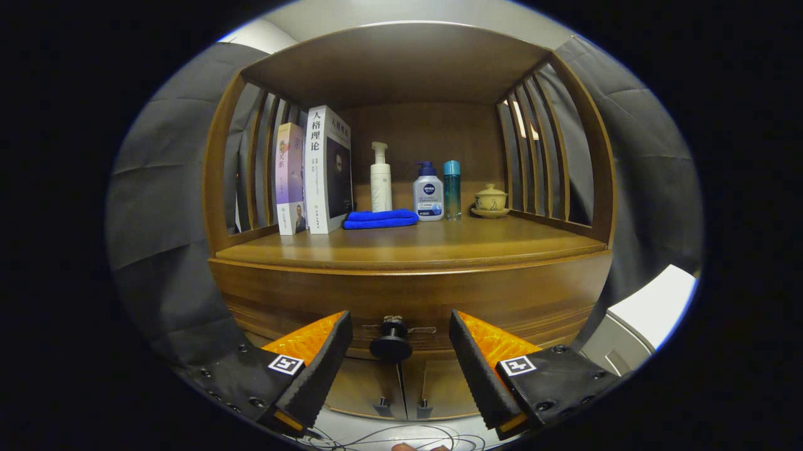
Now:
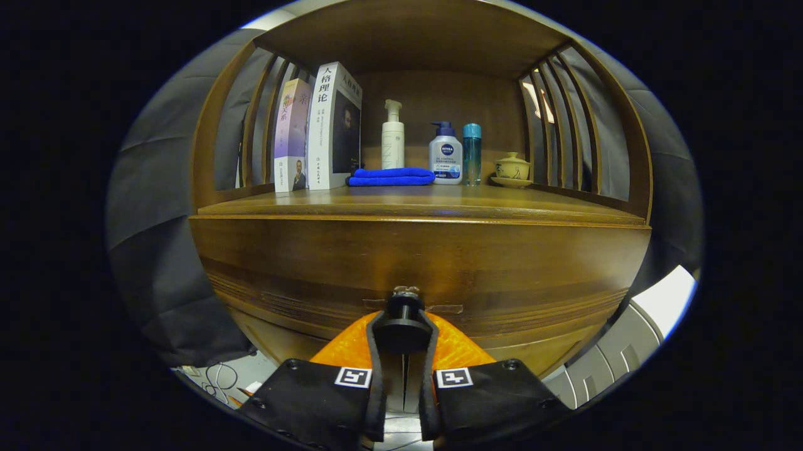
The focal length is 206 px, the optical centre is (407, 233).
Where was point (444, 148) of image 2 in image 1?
[426, 187]
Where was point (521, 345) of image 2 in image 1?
hidden
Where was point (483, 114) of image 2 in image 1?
[464, 142]
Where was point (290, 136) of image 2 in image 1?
[289, 184]
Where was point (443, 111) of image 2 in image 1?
[425, 145]
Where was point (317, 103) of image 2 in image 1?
[310, 151]
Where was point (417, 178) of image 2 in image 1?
[403, 220]
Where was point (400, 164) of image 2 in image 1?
[388, 205]
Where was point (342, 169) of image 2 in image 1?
[337, 212]
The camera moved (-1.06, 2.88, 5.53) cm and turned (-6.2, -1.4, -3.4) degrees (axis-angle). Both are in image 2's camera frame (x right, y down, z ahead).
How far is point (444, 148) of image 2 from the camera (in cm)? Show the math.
Match in image 1: (426, 187)
Lens distortion: too large to triangulate
Depth ≈ 36.6 cm
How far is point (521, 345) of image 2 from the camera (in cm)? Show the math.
Match in image 1: hidden, so can't triangulate
Depth ≈ 15.1 cm
